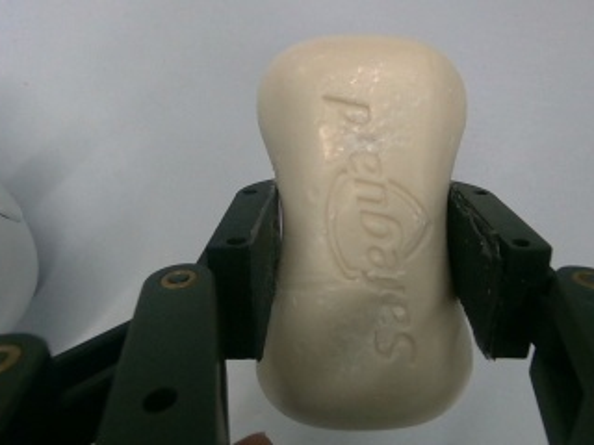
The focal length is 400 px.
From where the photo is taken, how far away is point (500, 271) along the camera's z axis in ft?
0.236

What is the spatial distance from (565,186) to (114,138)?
208 millimetres

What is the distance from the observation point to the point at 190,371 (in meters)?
0.056

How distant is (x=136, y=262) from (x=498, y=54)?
0.193 meters

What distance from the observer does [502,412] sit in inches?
6.37

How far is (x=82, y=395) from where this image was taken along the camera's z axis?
0.216 ft

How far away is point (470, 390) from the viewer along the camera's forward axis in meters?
0.164

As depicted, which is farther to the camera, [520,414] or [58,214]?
[58,214]

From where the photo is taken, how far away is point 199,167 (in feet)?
0.609

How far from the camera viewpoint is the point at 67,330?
0.177 meters

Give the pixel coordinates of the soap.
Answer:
(366, 241)

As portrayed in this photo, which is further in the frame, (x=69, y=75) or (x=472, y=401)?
(x=69, y=75)

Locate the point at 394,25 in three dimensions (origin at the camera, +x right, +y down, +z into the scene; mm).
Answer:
(47, -96, 191)

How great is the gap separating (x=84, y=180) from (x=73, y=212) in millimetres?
15

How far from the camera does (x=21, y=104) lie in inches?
7.64

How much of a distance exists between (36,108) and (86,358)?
0.545 feet

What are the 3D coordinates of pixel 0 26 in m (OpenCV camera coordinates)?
(-0.136, -0.091, 0.201)
